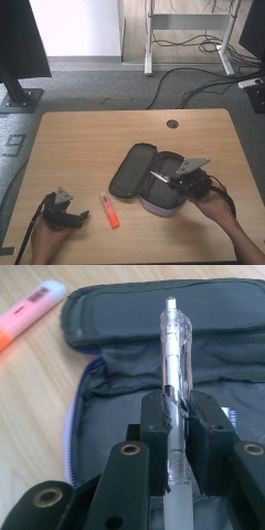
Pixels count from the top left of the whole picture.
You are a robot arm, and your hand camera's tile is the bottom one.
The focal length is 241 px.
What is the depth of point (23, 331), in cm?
23.6
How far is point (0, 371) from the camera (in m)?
0.21
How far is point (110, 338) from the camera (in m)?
0.19
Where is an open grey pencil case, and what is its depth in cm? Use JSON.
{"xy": [231, 402], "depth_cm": 20.4}
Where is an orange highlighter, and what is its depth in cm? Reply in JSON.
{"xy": [10, 322], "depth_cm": 22.1}
